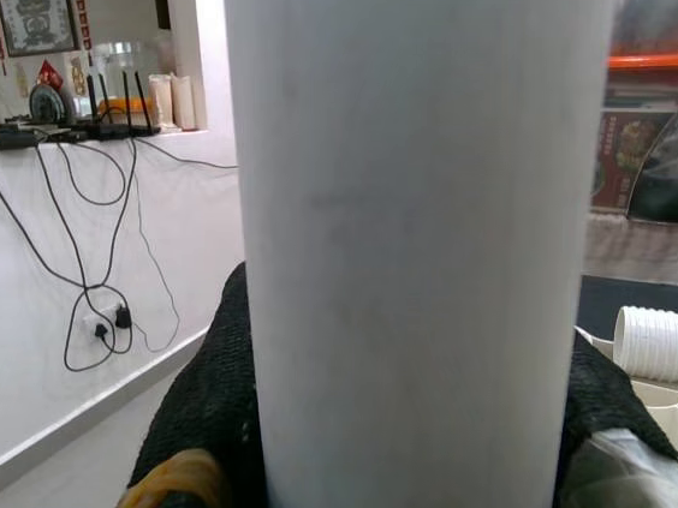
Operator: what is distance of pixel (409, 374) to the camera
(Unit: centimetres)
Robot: 5.8
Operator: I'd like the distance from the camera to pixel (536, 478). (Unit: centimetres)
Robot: 6.2
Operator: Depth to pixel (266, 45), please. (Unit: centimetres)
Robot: 5.5
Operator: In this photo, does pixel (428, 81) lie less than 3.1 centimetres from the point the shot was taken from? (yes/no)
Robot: No
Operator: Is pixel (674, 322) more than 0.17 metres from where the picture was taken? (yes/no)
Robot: Yes
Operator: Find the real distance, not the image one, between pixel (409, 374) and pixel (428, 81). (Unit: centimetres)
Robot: 3.3
